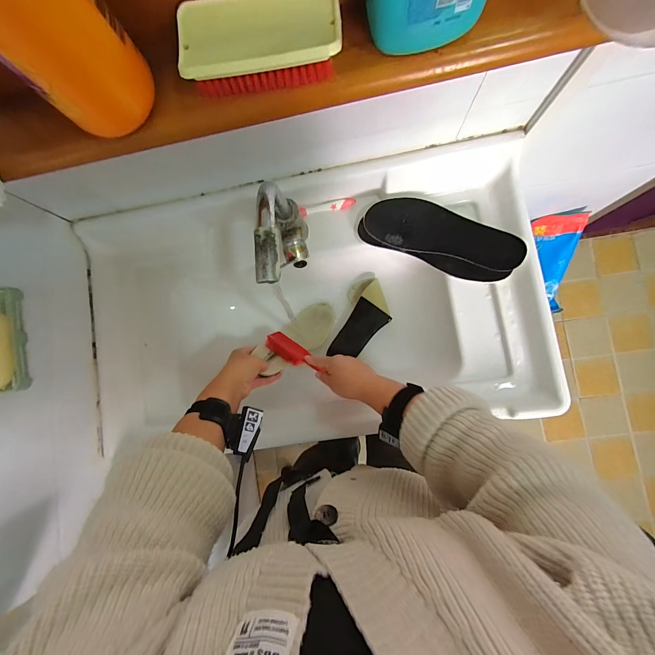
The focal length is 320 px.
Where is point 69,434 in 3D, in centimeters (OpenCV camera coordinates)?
(-44.0, 18.2, 52.7)

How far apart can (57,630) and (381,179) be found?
672 millimetres

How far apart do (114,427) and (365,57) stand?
711 millimetres

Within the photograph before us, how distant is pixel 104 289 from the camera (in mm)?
630

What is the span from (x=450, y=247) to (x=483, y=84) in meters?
0.243

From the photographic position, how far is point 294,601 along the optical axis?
20.8 cm

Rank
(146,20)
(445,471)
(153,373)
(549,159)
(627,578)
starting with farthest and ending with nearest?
(549,159) → (153,373) → (445,471) → (146,20) → (627,578)

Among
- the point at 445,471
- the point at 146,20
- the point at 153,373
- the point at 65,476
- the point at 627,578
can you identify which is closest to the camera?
the point at 627,578

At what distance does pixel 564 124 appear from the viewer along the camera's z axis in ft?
2.750

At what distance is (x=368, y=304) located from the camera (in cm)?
72.5

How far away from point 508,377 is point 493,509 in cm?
34.1

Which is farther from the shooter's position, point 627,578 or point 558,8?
point 558,8

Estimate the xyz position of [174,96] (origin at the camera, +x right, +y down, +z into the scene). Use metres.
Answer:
(-0.146, -0.220, 0.299)

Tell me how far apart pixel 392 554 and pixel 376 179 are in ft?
1.858

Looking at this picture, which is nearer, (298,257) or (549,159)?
(298,257)

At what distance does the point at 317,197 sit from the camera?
618mm

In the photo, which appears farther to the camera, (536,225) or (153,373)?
(536,225)

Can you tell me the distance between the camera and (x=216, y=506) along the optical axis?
1.125 ft

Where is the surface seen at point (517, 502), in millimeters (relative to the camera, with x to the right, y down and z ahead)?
(168, 155, 291)

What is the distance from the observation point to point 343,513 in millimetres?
364

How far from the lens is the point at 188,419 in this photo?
41.0 centimetres

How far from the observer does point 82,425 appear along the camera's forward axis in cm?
54.9

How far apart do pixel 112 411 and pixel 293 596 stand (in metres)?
0.573
